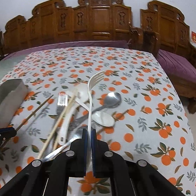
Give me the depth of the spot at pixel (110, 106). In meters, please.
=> 0.265 m.
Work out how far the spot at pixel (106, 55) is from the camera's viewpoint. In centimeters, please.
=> 51.5 cm.
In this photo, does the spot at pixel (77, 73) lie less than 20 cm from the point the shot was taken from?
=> No.
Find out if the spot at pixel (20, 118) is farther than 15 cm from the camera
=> Yes.
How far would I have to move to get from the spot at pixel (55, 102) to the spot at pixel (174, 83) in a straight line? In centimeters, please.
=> 85.2 cm.
